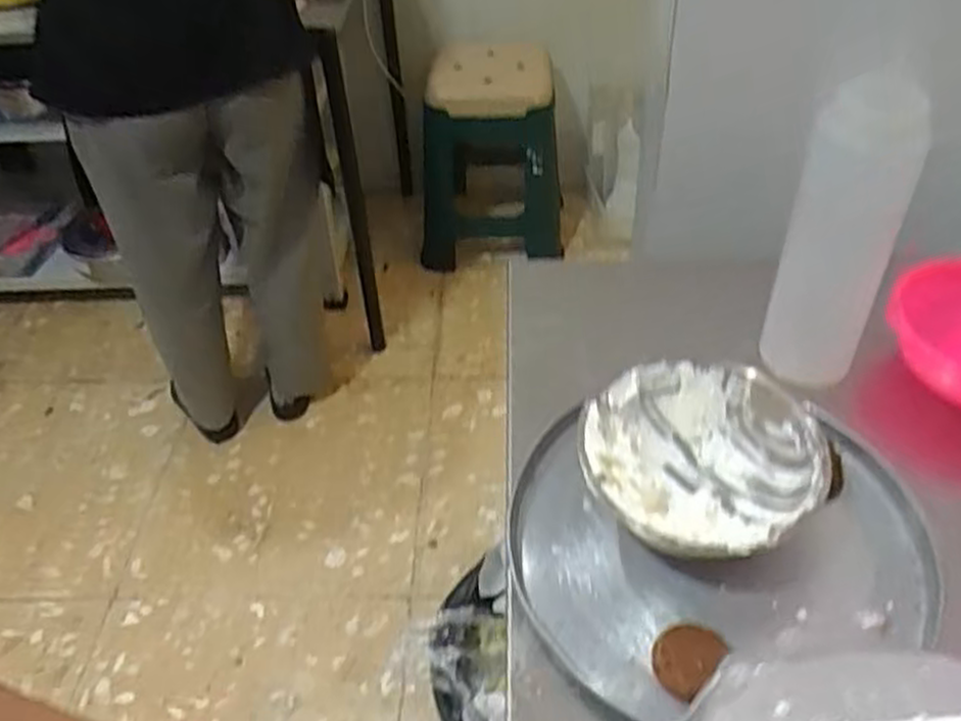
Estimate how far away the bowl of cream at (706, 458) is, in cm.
58.8
